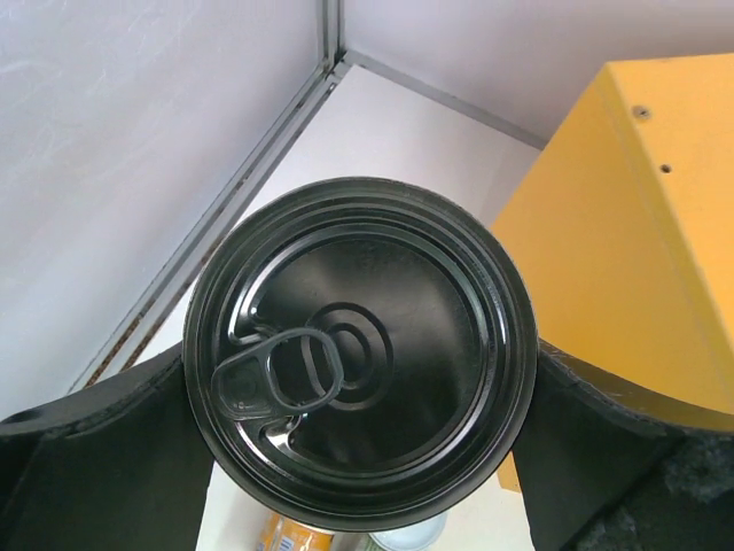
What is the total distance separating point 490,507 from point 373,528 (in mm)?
432

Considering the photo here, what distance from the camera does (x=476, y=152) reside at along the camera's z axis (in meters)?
0.636

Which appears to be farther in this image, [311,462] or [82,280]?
[82,280]

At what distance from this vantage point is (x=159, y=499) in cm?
9.3

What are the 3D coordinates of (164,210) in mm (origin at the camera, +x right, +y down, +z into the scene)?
(-246, -78, 531)

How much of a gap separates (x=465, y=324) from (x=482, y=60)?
592mm

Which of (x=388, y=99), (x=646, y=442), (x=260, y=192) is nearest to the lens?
(x=646, y=442)

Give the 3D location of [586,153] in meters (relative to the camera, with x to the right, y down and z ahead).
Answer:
(0.128, -0.073, 0.262)

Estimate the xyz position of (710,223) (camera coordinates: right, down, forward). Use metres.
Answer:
(0.158, -0.025, 0.205)

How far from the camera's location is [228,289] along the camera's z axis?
0.350ft

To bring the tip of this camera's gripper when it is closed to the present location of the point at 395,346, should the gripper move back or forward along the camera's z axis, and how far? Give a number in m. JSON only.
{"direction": "back", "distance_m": 0.038}

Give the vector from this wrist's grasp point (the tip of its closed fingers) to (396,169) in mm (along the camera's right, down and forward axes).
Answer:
(38, -166, 467)

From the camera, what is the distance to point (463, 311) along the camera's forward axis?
0.111 metres

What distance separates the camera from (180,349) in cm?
11.4

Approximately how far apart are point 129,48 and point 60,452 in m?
0.412

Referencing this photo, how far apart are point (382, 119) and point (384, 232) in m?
0.579

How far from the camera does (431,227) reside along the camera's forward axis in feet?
0.354

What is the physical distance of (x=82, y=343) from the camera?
50.8cm

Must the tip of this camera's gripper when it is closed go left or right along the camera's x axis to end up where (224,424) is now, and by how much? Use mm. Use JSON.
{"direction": "left", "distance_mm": 33}

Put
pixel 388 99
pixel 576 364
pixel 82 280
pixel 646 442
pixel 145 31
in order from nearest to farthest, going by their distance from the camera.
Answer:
pixel 646 442
pixel 576 364
pixel 145 31
pixel 82 280
pixel 388 99

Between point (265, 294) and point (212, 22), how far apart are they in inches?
17.75

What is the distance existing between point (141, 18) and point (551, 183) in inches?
14.07

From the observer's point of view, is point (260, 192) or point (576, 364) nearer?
point (576, 364)

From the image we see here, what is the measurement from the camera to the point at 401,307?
0.111m

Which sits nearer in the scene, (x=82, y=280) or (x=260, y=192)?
(x=82, y=280)

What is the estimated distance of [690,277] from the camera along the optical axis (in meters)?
0.200

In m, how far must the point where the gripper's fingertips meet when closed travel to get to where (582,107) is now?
0.206
